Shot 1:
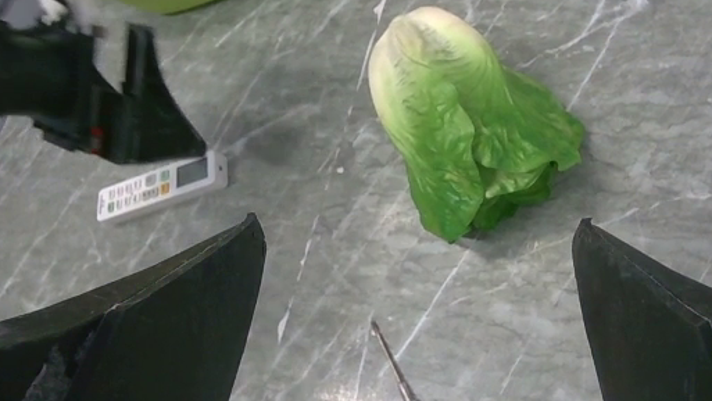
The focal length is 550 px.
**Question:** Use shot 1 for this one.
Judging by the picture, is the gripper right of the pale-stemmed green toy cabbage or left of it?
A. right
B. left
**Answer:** B. left

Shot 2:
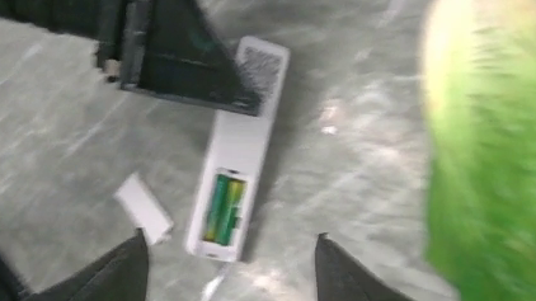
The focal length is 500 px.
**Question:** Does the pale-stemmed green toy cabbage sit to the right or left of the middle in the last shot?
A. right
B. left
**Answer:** A. right

